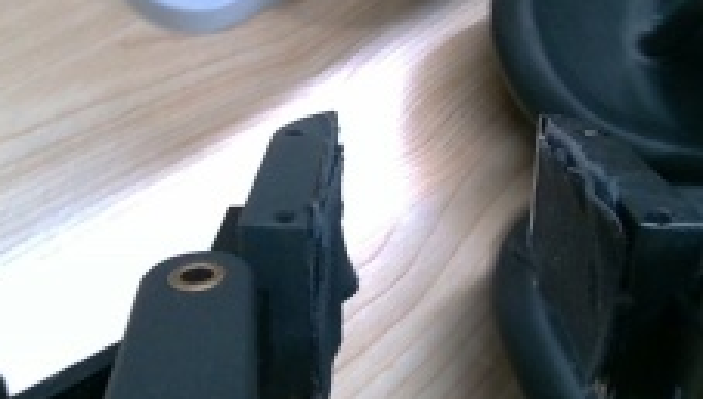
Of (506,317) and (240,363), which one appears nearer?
(240,363)

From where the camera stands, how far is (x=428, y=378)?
19.4 centimetres

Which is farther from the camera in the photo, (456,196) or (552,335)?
(456,196)

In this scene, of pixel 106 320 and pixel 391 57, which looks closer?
pixel 106 320

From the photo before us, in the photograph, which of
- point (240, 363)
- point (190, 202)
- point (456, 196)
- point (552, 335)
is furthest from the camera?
point (456, 196)

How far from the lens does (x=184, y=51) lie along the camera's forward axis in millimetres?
211

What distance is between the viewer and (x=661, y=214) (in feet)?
0.256

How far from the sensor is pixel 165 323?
0.069 metres

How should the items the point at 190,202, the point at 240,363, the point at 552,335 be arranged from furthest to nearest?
the point at 190,202 → the point at 552,335 → the point at 240,363

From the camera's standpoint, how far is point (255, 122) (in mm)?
209

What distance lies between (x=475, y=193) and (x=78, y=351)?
126 millimetres

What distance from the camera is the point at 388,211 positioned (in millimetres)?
210

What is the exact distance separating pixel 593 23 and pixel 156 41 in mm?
143

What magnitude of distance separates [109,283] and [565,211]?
0.127 metres

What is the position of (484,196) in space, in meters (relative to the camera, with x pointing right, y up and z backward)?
(0.044, 0.001, -0.222)

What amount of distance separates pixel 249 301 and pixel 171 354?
11 millimetres

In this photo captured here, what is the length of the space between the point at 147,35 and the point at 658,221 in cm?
17.4

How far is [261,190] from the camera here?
0.087m

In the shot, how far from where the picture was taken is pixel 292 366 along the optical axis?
84mm

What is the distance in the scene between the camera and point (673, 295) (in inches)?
3.11

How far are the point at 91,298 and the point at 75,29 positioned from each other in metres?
0.084

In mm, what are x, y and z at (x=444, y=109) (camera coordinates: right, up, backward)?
(32, 31, -231)

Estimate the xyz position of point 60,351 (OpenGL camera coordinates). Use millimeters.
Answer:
(-72, -37, -170)
